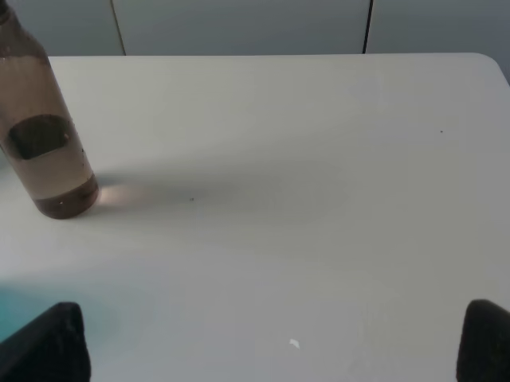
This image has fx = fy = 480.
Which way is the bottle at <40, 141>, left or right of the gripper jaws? It's left for the bottle at <40, 141>.
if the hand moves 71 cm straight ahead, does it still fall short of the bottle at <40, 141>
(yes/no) No.
